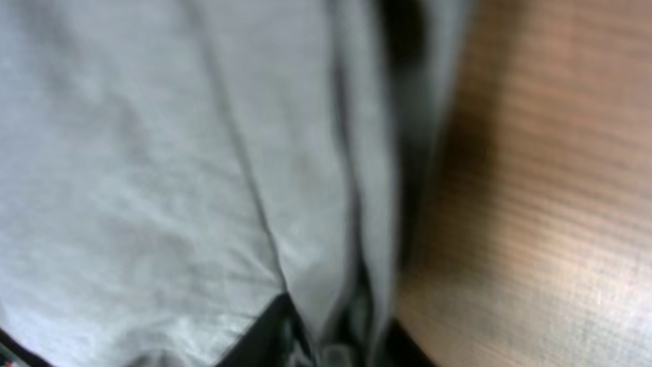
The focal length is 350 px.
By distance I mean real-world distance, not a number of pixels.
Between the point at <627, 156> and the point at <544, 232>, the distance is 2 cm.
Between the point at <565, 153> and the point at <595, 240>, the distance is 2 cm.
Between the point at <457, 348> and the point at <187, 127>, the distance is 9 cm.
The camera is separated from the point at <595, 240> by 6 cm.
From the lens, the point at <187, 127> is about 9 cm away.
